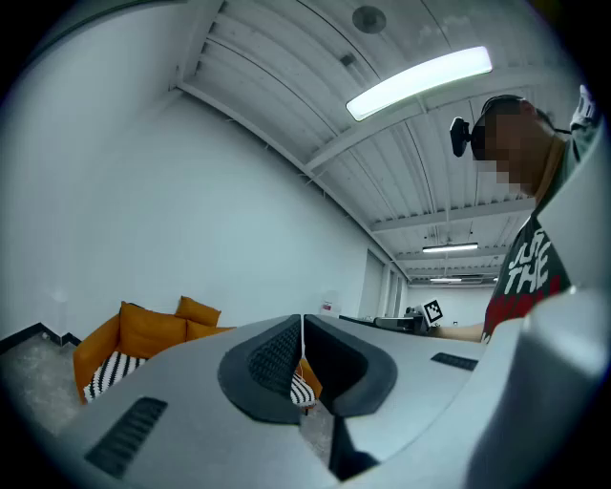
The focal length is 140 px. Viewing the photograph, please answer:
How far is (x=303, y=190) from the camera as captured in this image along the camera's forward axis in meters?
1.771

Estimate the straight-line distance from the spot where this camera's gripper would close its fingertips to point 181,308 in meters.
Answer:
1.221

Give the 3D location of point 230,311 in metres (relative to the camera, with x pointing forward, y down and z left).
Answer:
(1.093, 0.580, 0.635)

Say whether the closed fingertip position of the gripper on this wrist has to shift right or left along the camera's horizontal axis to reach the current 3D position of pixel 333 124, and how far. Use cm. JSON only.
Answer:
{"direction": "right", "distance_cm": 28.6}

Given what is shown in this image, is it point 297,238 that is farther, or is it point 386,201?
point 386,201

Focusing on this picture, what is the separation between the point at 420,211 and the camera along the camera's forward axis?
1931 millimetres

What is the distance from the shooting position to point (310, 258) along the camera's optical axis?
5.755 ft

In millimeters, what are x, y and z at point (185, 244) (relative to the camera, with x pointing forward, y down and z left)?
(928, -3, 916)

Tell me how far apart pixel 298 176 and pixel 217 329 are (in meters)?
1.822

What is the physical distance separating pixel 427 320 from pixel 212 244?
4.406 ft

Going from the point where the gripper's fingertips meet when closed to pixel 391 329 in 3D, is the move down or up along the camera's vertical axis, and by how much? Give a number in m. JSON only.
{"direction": "down", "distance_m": 0.154}

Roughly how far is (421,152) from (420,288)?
420.9 centimetres

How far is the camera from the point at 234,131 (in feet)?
3.996

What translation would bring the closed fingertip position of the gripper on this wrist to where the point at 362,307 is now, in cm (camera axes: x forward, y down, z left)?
(245.8, 116.9, -111.6)

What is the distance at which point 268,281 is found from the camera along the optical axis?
1369 mm

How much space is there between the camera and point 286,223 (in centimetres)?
157.3

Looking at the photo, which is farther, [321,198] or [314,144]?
[321,198]

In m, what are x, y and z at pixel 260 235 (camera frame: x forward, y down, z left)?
(1.360, -0.087, 0.430)

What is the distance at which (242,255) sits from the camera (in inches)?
48.57

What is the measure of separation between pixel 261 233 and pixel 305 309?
3.341 feet

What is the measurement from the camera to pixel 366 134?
3.599 feet

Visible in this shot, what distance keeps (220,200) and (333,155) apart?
125.0 cm

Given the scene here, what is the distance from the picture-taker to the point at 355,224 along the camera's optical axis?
2.519 metres

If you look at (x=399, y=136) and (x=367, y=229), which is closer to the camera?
(x=399, y=136)

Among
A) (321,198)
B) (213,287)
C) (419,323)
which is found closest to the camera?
(419,323)

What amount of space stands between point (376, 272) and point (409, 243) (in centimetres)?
99.3

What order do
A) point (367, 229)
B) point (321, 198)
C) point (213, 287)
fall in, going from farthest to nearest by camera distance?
point (367, 229), point (321, 198), point (213, 287)
